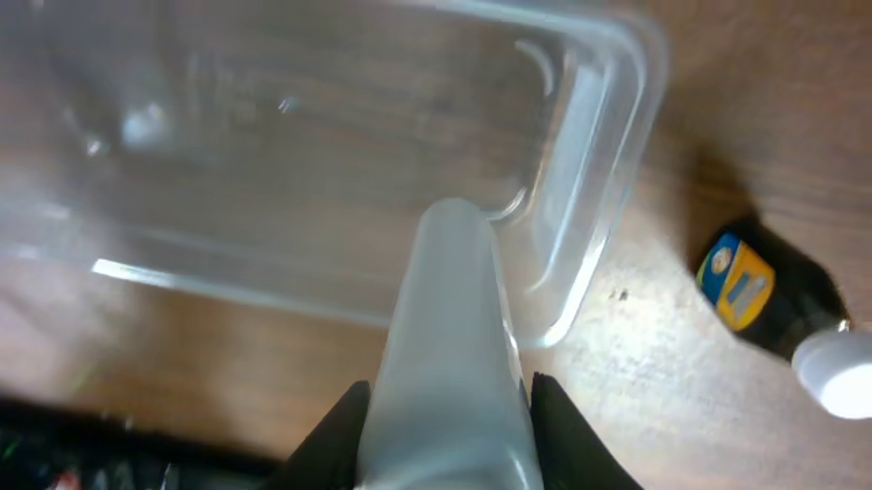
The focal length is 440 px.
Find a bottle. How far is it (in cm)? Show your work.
Position in the image: (770, 291)
Edges: (771, 352), (831, 280)
Apparent size = sqrt((831 - 771)^2 + (352 - 280)^2) = 94 px
Actual size: about 4.3 cm
Depth = focal length * actual size / apparent size = 440 * 4.3 / 94 = 20.1 cm
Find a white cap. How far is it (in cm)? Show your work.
Position in the image: (834, 354)
Edges: (831, 331), (831, 413)
Apparent size = 413 - 331 = 82 px
Actual size: about 3.2 cm
Depth = focal length * actual size / apparent size = 440 * 3.2 / 82 = 17.2 cm
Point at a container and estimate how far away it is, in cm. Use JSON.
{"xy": [240, 136], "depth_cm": 26.6}
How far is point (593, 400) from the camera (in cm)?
33.5
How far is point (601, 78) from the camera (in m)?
0.231
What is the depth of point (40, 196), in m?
0.301
